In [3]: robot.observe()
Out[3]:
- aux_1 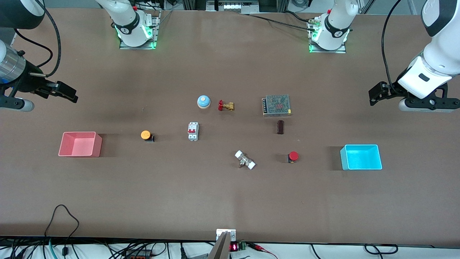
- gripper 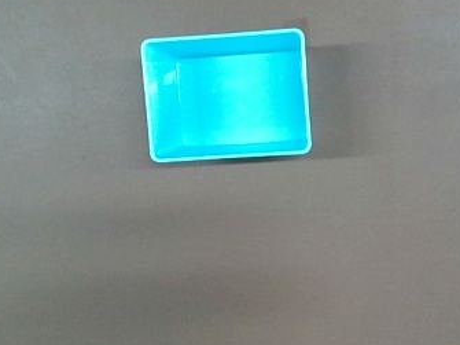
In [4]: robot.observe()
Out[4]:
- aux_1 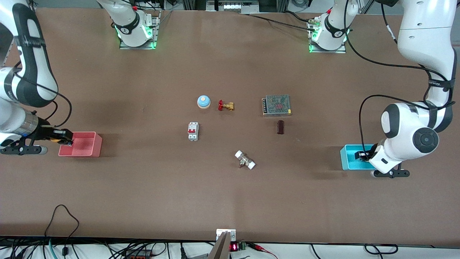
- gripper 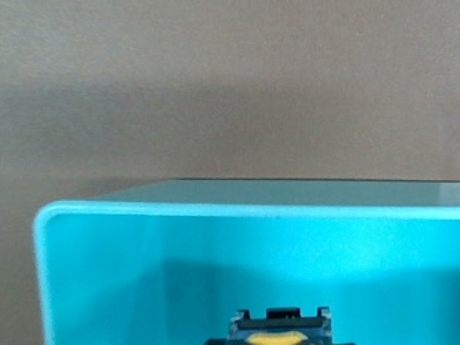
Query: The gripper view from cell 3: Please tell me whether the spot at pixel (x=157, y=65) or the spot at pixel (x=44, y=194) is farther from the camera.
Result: It's the spot at pixel (x=44, y=194).
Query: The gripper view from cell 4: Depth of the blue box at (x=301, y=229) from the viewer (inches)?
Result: Roughly 8.6 inches from the viewpoint.
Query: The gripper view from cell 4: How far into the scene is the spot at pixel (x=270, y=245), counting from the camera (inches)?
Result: Approximately 8.8 inches.
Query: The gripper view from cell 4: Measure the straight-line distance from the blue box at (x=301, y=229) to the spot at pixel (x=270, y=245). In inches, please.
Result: Best guess: 0.6 inches.
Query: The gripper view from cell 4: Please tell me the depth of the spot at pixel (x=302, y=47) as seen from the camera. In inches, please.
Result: Maybe 8.0 inches.
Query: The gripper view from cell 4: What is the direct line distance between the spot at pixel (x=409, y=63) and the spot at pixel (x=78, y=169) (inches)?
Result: My estimate is 5.6 inches.
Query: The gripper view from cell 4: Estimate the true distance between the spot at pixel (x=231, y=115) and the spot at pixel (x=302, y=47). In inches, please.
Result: It comes to 1.5 inches.
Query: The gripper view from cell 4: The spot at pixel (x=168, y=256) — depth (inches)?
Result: Close to 9.1 inches.
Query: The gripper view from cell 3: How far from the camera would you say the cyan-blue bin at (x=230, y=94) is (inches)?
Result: The camera is 21.5 inches from the cyan-blue bin at (x=230, y=94).
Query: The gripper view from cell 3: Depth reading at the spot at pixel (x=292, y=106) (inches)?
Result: It's about 21.0 inches away.
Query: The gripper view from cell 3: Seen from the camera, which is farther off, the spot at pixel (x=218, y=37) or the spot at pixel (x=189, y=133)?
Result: That would be the spot at pixel (x=189, y=133).
